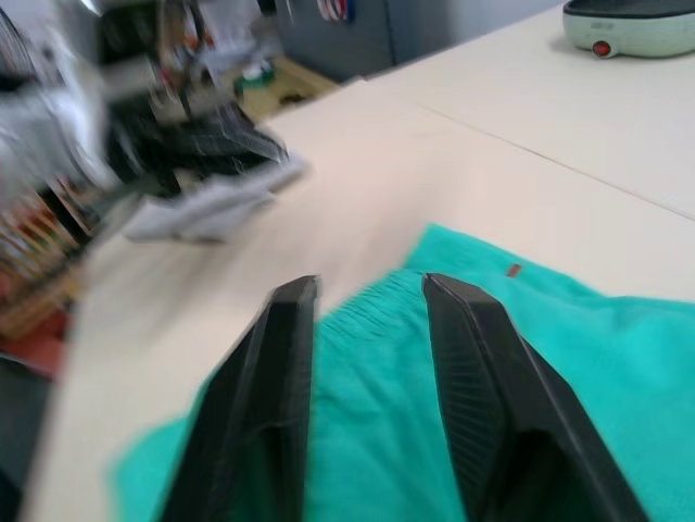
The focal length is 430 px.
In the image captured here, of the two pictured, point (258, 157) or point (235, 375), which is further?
point (258, 157)

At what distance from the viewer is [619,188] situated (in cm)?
28.6

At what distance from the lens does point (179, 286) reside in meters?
0.344

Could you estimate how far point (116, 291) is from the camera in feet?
1.195

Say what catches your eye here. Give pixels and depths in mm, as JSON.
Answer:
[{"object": "socks", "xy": [207, 207], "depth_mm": 392}]

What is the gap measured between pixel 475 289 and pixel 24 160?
288 mm

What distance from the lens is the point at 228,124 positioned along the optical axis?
21.7 cm

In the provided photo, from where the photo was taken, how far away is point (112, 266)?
0.403m

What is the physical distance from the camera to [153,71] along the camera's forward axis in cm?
21.9

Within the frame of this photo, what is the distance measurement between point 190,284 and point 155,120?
6.01 inches

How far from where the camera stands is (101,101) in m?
0.215

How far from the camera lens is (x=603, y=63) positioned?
1.594 feet

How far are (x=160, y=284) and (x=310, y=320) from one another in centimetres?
30.9

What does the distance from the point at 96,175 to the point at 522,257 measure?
0.250 metres

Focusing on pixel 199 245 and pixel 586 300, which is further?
pixel 199 245

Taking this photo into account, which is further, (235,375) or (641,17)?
(641,17)

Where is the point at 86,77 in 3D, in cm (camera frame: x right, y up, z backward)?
(-13.2, 9.1, -21.2)

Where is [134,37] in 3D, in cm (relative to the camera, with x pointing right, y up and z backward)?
(-10.7, 11.0, -20.9)
